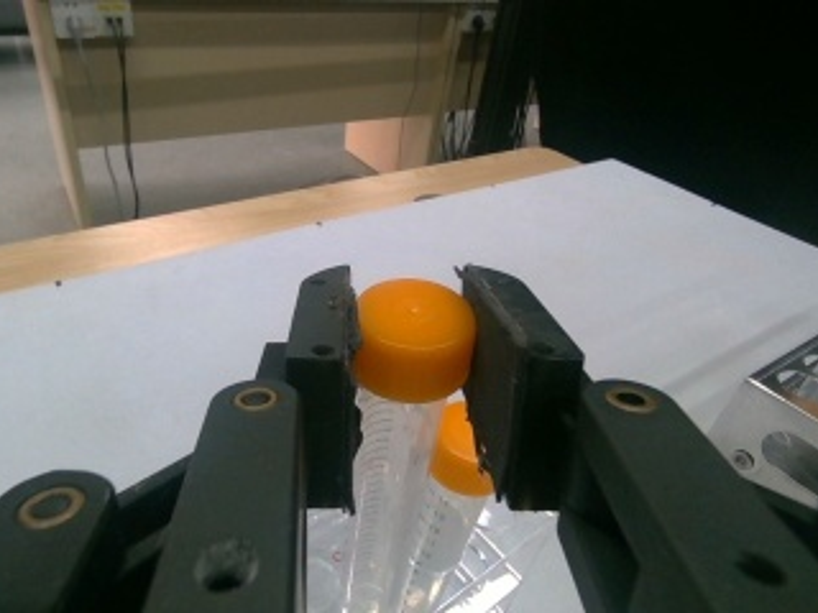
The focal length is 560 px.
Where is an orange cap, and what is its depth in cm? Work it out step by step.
Position in the image: (415, 317)
Edge pixels: (365, 338), (472, 343)
Apparent span = √((472 − 365)² + (343 − 338)²) = 107 px
Physical span ≈ 1.9 cm
Depth = focal length × physical span / apparent span = 560 × 1.9 / 107 = 9.9 cm
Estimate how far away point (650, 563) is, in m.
0.054
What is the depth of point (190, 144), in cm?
233.2
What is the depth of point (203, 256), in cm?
40.4
